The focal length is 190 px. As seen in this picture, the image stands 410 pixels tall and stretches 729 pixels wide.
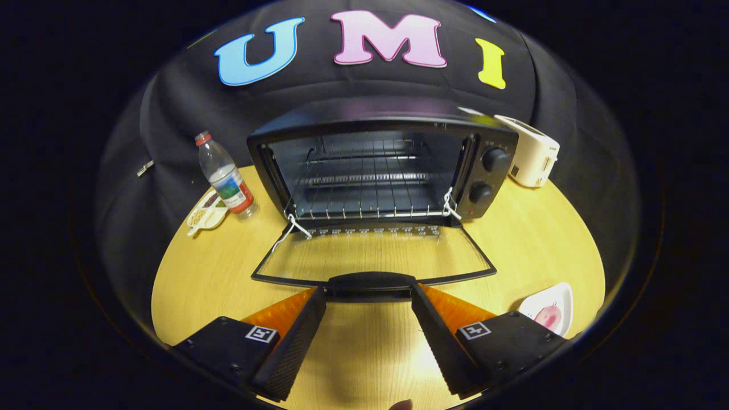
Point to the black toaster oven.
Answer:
(381, 165)

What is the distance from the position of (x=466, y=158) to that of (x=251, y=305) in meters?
0.379

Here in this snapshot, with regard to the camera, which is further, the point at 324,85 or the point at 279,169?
the point at 324,85

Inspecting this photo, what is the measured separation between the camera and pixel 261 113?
17.34 inches

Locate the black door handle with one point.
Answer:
(370, 283)

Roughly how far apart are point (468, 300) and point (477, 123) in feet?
0.838

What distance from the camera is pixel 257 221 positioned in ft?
1.041

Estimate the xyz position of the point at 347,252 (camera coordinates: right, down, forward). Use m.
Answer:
(-0.033, 0.066, 0.263)

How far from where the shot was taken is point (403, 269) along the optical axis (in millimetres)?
241

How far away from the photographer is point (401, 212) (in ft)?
0.881

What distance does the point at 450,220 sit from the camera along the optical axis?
262 mm

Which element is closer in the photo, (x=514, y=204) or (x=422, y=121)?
(x=422, y=121)

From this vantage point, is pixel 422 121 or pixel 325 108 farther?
pixel 325 108

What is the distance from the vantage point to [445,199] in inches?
9.98

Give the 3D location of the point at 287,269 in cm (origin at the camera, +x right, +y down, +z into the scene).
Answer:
(-12.2, 9.6, 24.6)

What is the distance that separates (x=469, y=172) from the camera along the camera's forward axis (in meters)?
0.217

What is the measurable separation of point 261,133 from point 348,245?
0.687ft

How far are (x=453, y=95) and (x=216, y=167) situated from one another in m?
0.702

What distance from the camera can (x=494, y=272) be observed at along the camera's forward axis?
220 millimetres
